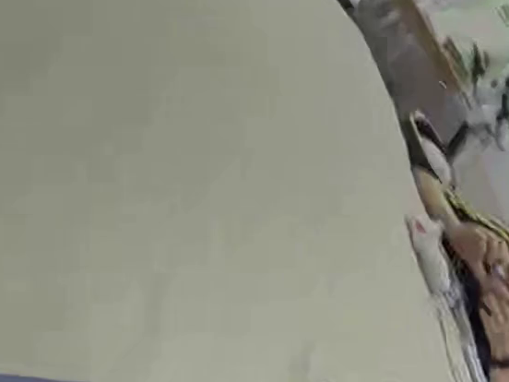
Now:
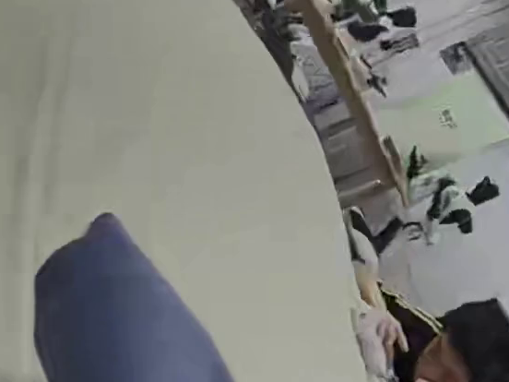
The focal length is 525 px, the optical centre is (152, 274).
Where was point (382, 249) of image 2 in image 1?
[452, 156]
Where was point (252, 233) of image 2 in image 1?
[264, 139]
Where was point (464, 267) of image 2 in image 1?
out of view
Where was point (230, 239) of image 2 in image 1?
[230, 147]
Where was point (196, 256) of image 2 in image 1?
[173, 171]
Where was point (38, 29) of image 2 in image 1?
out of view
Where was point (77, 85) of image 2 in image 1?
out of view
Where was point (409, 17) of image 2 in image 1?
out of view
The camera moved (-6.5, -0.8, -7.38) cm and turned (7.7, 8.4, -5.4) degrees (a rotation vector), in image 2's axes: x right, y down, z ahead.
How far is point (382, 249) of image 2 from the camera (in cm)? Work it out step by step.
Match in image 1: (452, 156)
Lens distortion: too large to triangulate
Depth: about 431.6 cm
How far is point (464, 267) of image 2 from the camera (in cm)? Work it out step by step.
Match in image 1: out of view, so can't triangulate
Depth: about 491.9 cm
